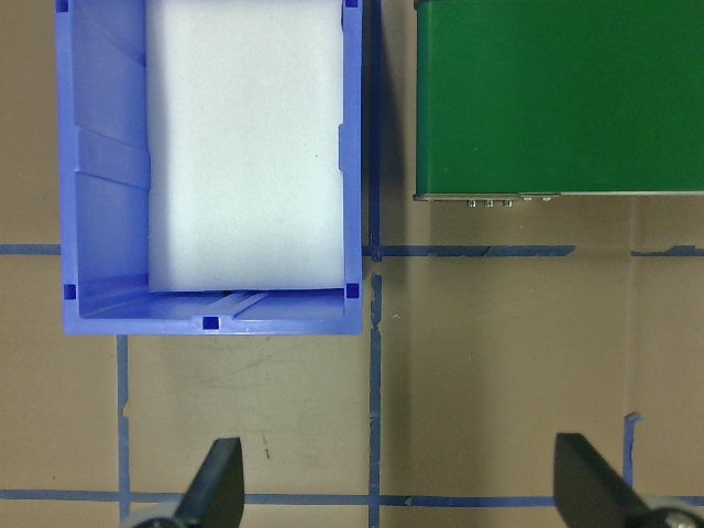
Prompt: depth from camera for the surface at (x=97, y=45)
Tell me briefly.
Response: About 0.368 m.

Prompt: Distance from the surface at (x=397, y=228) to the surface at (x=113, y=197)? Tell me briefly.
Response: About 0.239 m apart.

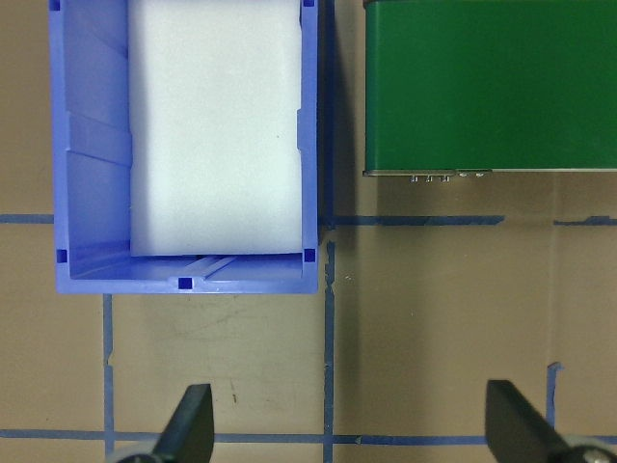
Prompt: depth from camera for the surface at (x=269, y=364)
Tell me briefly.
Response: About 0.483 m.

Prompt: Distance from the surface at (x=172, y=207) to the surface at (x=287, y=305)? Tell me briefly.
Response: About 0.157 m apart.

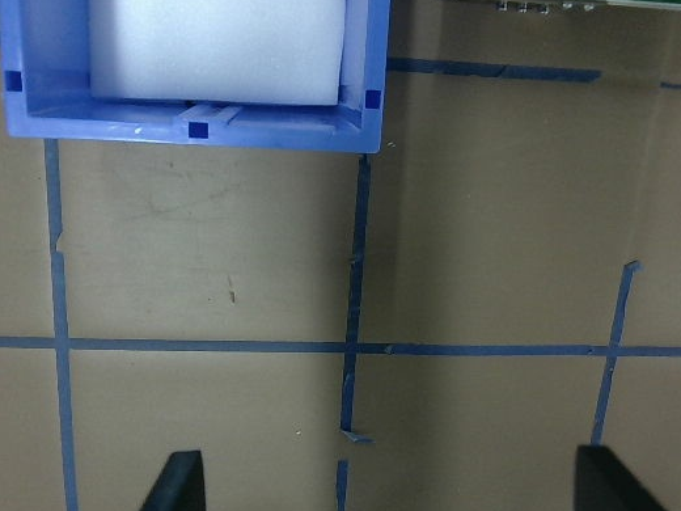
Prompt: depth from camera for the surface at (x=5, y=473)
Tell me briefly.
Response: About 0.535 m.

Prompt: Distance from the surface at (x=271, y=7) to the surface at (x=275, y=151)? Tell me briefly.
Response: About 0.107 m apart.

